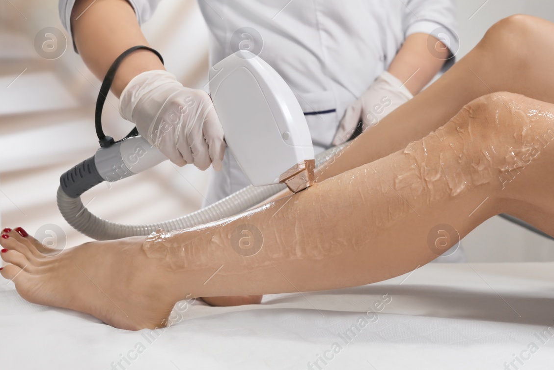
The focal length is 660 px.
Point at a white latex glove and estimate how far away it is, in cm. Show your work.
Pixel: (174, 119)
Edges: (130, 81), (222, 159)
Apparent size = √((222 − 130)² + (159 − 81)²) = 121 px
Actual size ≈ 15.4 cm
Distance from the camera = focal length × actual size ÷ apparent size = 660 × 15.4 ÷ 121 = 84.0 cm
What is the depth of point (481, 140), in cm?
69.4
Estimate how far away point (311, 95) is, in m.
1.234
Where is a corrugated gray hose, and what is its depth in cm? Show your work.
Pixel: (179, 223)
Edges: (70, 225), (346, 142)
Apparent size = √((346 − 70)² + (225 − 142)²) = 288 px
Actual size ≈ 41.3 cm
Distance from the camera = focal length × actual size ÷ apparent size = 660 × 41.3 ÷ 288 = 94.6 cm
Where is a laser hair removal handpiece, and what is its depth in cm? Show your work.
Pixel: (248, 140)
Edges: (62, 211), (302, 111)
Apparent size = √((302 − 62)² + (211 − 111)²) = 260 px
Actual size ≈ 27.7 cm
Distance from the camera = focal length × actual size ÷ apparent size = 660 × 27.7 ÷ 260 = 70.3 cm
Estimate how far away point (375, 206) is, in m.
0.701
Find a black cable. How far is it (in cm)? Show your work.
Pixel: (105, 94)
Edges: (100, 146), (135, 46)
Apparent size = √((135 − 100)² + (146 − 46)²) = 106 px
Actual size ≈ 14.2 cm
Distance from the camera = focal length × actual size ÷ apparent size = 660 × 14.2 ÷ 106 = 88.4 cm
